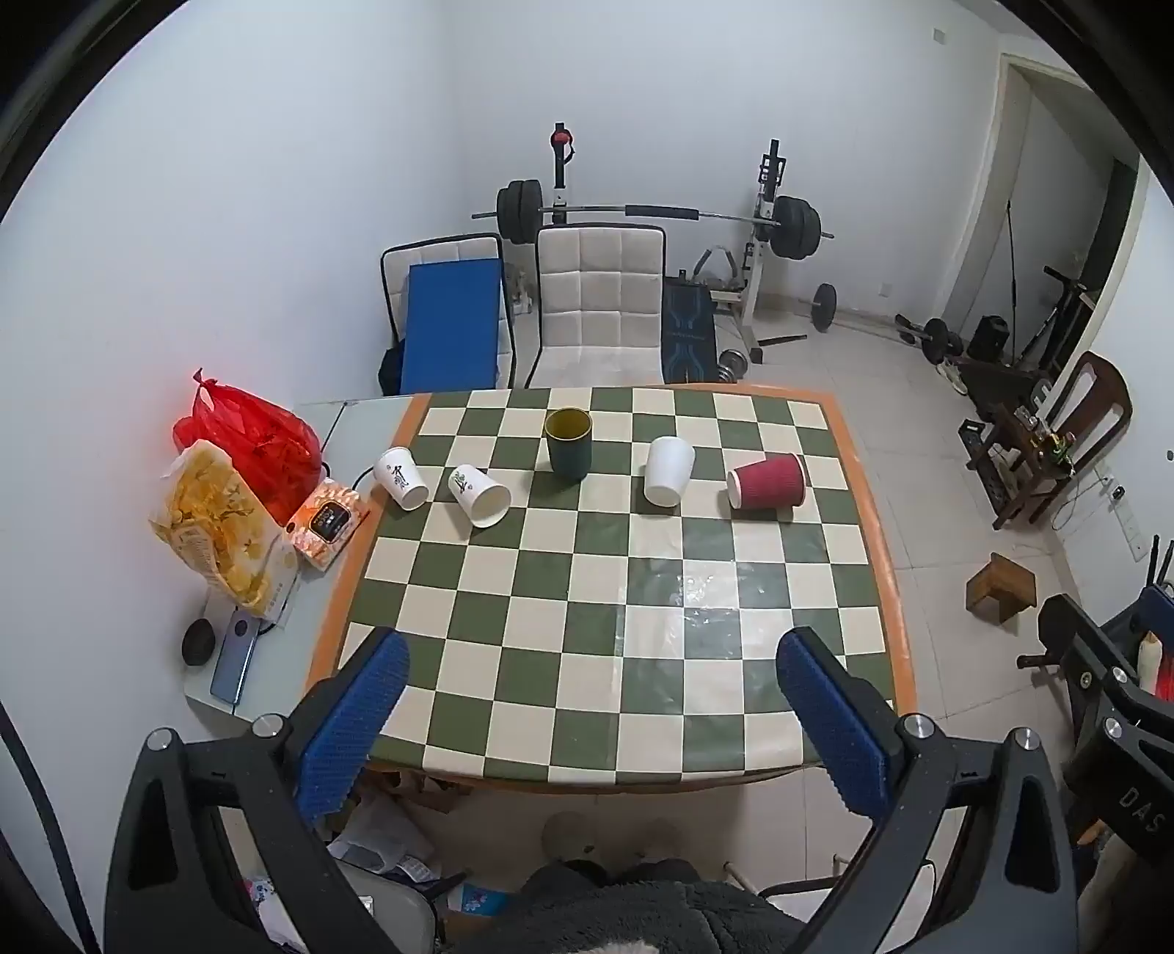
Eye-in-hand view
Query: Is the dark red ripple-wall paper cup seen at 772,481 to the left or right of the dark green cup seen at 569,425 in the image?
Result: right
Query: Work out the camera-relative left/right, up/down and forward/back move that takes the dark green cup seen at 569,425 to the spot where the red bag seen at 271,445 is. I need it in centimeters.
Result: left: 51.8; down: 2.2; back: 6.4
Query: The red bag seen at 271,445 doesn't move. Which way, right or left, does the white cup seen at 670,455 need to travel in the image to reach it?
Result: left
Query: Would you say the dark red ripple-wall paper cup seen at 772,481 is narrower than 4.7 centimetres? True or false?
Result: False
Query: Is the width of the white cup seen at 670,455 greater than 4 centimetres? True or false?
Result: True
